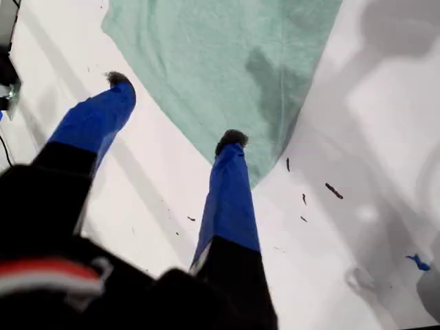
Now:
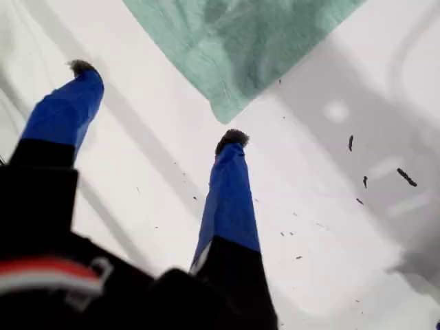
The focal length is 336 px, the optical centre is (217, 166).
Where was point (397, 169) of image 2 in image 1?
[325, 184]
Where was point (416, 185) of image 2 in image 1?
[342, 197]
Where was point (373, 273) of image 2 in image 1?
[325, 296]
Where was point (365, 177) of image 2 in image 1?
[303, 195]
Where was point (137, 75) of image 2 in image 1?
[138, 126]
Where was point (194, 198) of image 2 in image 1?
[177, 234]
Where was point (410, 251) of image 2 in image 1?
[350, 267]
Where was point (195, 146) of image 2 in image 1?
[178, 182]
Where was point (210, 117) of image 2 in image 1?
[188, 154]
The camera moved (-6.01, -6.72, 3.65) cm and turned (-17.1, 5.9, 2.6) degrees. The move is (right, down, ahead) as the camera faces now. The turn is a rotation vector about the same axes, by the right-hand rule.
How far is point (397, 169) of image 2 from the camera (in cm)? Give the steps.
In image 1: (325, 184)
Lens distortion: small
Corrected for the turn = (325, 184) rotated by (17.1, -5.9, -2.6) degrees = (289, 79)
Parallax in x = 289 − 397 = -108 px
Pixels from centre = 289 − 217 = 72 px
Depth = (focal length × move right − pixels from centre × move ahead) / parallax = (336 × (-6.01) − 72 × 3.65) / (-108) = (-2019.36 − 262.8) / (-108) = -2282.16 / (-108) = 21.1 cm
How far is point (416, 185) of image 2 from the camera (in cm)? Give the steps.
In image 1: (342, 197)
Lens distortion: small
Corrected for the turn = (342, 197) rotated by (17.1, -5.9, -2.6) degrees = (305, 91)
Parallax in x = 305 − 416 = -111 px
Pixels from centre = 305 − 217 = 88 px
Depth = (focal length × move right − pixels from centre × move ahead) / parallax = (336 × (-6.01) − 88 × 3.65) / (-111) = (-2019.36 − 321.2) / (-111) = -2340.56 / (-111) = 21.1 cm
